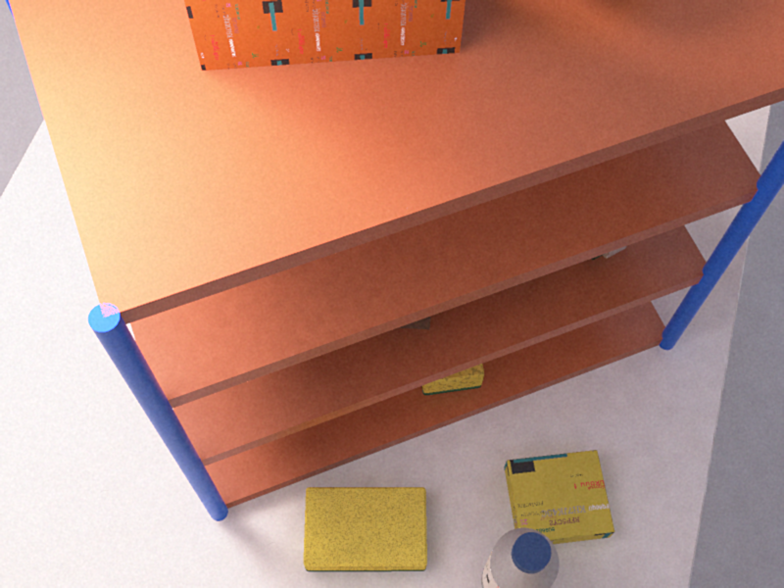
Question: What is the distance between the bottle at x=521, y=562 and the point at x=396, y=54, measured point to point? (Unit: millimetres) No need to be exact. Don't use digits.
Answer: four hundred four millimetres

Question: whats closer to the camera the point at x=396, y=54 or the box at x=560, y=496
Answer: the point at x=396, y=54

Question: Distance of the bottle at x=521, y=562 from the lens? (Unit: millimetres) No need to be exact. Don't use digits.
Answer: seven hundred eighty-three millimetres

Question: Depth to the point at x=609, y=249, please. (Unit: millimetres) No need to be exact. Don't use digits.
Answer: seven hundred thirty-six millimetres

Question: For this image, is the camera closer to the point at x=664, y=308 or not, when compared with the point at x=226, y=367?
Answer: no

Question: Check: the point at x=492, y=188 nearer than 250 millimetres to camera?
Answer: no

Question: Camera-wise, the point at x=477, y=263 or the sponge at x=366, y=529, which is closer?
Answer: the point at x=477, y=263

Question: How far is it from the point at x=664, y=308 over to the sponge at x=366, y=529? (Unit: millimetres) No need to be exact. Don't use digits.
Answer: three hundred eighty-three millimetres

